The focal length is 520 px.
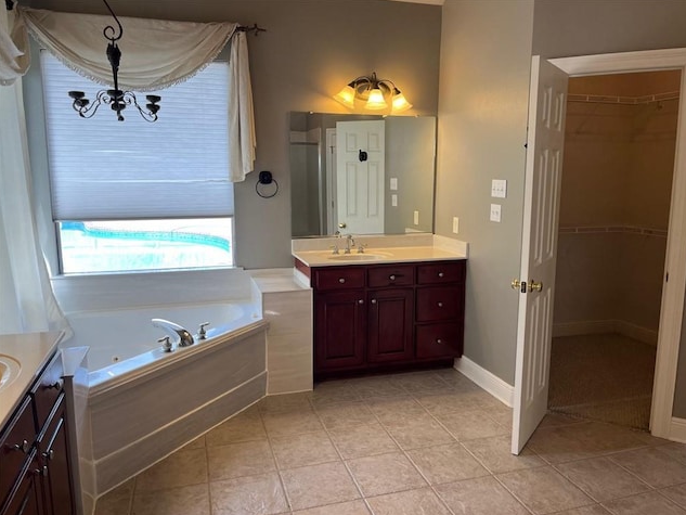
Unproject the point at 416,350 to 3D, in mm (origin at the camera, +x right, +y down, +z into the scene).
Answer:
(531, 672, 3760)

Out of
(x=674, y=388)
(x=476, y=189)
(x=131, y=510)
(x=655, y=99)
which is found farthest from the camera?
(x=655, y=99)

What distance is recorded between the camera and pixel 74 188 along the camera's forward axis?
3.51 metres

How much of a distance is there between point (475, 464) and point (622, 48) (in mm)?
2298

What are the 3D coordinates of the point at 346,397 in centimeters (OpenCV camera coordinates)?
(2, 92, 342)

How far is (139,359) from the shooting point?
262 centimetres

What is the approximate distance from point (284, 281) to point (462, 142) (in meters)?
1.61

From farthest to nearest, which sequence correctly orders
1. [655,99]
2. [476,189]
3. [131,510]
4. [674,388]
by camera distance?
1. [655,99]
2. [476,189]
3. [674,388]
4. [131,510]

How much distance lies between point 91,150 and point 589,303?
4213mm

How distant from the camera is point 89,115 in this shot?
345 centimetres

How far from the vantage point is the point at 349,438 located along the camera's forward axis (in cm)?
287

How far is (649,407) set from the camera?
10.7ft

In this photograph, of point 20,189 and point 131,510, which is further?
point 20,189

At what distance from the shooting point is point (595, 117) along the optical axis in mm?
4409

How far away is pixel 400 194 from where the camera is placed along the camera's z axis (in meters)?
4.13

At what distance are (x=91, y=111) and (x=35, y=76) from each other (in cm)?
37

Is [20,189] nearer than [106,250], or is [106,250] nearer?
[20,189]

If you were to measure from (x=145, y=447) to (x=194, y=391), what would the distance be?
394 mm

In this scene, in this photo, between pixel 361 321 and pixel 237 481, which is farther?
pixel 361 321

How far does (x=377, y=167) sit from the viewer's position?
4071mm

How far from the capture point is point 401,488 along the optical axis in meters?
2.42

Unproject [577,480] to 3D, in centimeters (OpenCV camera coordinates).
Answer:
(111, 106, 247)

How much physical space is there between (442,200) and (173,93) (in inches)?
82.9
